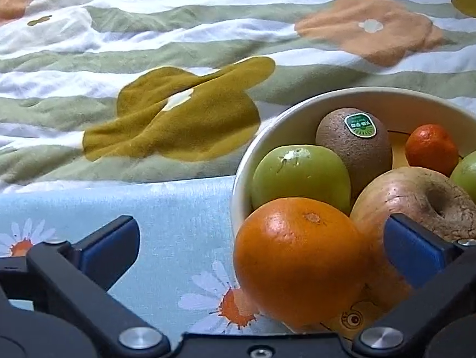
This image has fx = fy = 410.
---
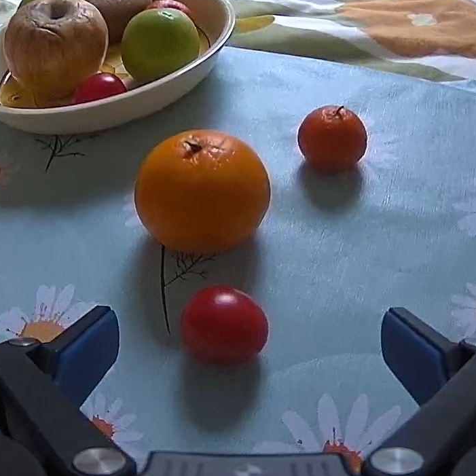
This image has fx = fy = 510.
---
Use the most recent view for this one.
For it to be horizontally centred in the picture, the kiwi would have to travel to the right.
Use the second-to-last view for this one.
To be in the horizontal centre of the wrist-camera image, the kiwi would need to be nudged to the left.
